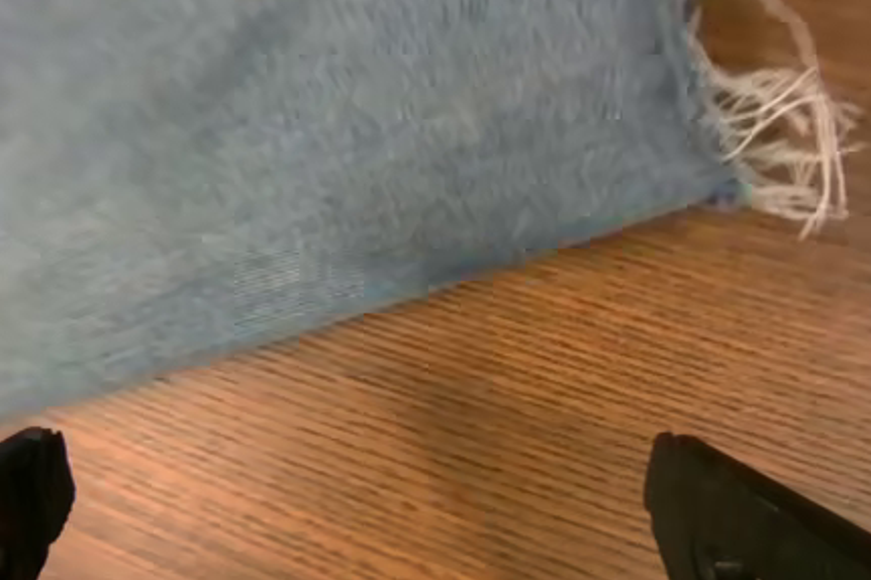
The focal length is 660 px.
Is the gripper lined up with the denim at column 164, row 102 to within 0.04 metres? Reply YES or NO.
NO
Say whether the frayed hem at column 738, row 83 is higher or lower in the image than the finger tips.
In the image, the frayed hem at column 738, row 83 appears higher than the finger tips.
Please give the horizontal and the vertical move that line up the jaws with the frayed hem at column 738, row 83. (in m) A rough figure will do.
Just 0.07 metres to the right and 0.04 metres up.
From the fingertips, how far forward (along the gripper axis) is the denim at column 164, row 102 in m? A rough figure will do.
0.08 metres ahead.
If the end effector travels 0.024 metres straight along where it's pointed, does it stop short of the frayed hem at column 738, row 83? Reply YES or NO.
YES
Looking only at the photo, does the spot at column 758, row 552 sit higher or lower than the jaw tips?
The spot at column 758, row 552 is lower in the photo.
